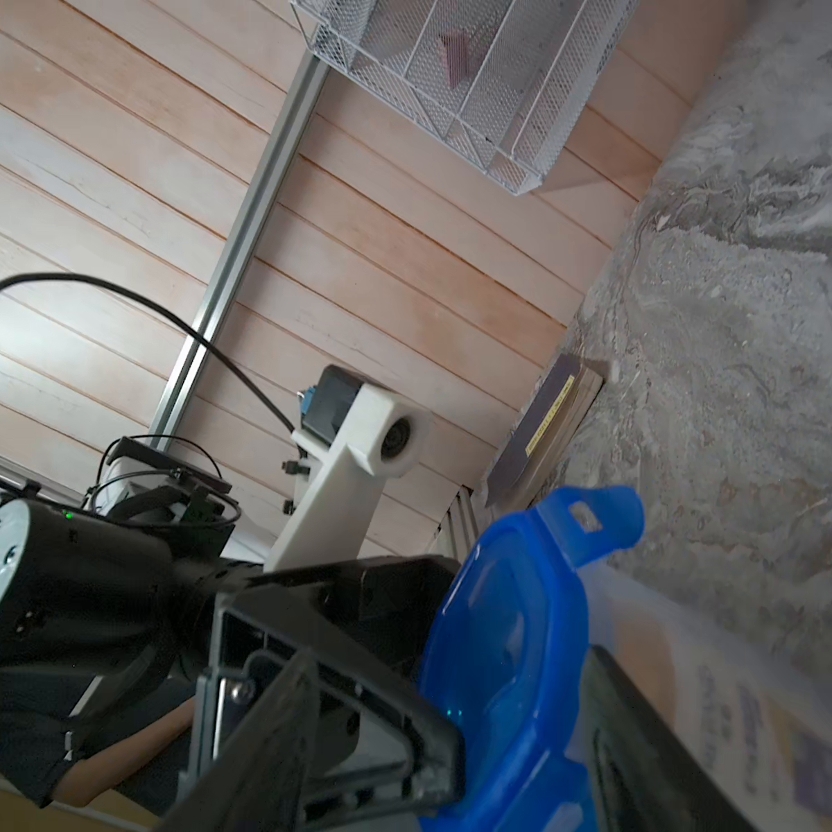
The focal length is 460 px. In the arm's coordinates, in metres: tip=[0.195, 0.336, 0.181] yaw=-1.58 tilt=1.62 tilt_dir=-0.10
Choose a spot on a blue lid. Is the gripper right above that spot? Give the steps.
Blue lid: at (537, 645)
Spot straight below the gripper: (574, 733)
Gap right in the image ≈ 0.003 m
Gap up in the image ≈ 0.015 m
Image right, in the arm's axes = (cos(yaw), sin(yaw)) = (cos(-1.58), sin(-1.58)) = (-0.009, -1.000)
Image up, in the arm's axes = (-sin(yaw), cos(yaw)) = (1.000, -0.009)
Move = gap right * image right + gap up * image up = 0.003 * (-0.009, -1.000) + 0.015 * (1.000, -0.009) = (0.015, -0.003) m
New position = tip + move = (0.195, 0.336) + (0.015, -0.003) = (0.210, 0.333) m
Distance to move = sqrt(0.015^2 + (-0.003)^2) = 0.015 m
Lined up (within 0.02 m)? 0.015 < 0.02, so yes
